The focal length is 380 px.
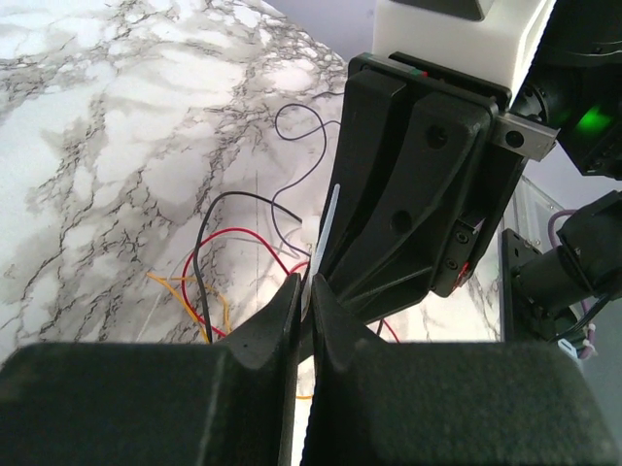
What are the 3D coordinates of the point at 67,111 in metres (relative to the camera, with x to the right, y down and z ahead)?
(-0.185, -0.094, 0.286)

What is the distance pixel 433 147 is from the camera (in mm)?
126

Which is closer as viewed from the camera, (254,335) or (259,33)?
(254,335)

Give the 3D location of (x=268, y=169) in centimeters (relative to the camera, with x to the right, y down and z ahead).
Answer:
(-3.9, -6.1, 35.8)

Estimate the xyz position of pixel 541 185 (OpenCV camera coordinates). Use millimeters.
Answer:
(425, -89, 693)

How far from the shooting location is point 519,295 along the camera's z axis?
1.412 ft

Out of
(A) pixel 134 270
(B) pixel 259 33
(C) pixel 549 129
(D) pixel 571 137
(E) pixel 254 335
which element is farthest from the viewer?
(B) pixel 259 33

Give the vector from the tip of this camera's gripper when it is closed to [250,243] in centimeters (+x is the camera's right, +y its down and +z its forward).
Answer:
(-4.1, -1.1, 15.0)

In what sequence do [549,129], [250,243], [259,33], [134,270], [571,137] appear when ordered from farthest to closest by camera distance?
[259,33] > [250,243] > [134,270] > [571,137] > [549,129]

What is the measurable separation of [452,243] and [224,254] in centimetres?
17.2

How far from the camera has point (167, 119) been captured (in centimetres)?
33.1

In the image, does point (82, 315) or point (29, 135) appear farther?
point (29, 135)

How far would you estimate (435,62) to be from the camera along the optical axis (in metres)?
0.137

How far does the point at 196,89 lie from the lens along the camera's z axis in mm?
374

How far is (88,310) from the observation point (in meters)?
0.216

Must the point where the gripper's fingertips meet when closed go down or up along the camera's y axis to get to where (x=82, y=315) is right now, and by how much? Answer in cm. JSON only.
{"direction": "down", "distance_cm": 2.8}

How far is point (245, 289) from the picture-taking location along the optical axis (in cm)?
27.4

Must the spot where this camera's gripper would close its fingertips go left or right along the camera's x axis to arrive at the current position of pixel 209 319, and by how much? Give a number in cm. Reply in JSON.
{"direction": "left", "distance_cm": 5.8}

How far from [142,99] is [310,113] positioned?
191 millimetres

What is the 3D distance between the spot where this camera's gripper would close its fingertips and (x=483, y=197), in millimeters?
86

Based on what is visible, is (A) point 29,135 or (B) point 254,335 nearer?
(B) point 254,335

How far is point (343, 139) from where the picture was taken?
0.148 m

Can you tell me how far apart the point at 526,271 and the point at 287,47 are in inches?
16.42

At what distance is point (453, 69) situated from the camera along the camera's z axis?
13.4cm

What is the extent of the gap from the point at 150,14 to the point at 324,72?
0.745 feet

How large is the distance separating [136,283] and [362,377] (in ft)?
0.770

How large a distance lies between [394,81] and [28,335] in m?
0.215
